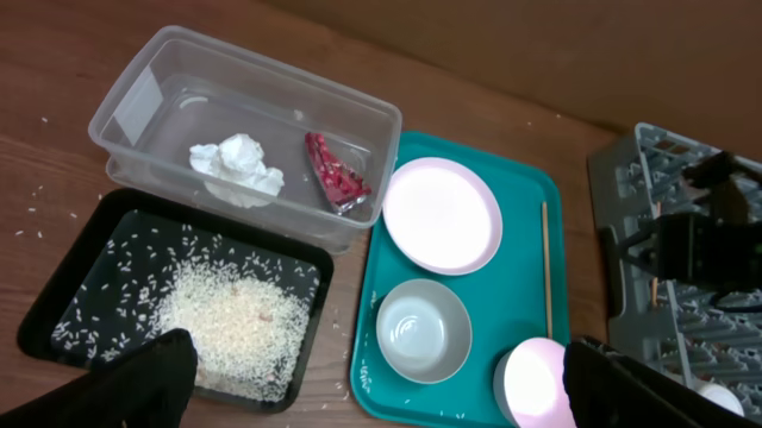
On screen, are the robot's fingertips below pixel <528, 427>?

no

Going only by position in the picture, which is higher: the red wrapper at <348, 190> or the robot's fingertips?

the red wrapper at <348, 190>

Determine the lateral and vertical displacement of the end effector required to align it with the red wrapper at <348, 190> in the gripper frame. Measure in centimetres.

left 4.5, down 12.5

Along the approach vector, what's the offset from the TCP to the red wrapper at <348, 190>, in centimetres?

40.6

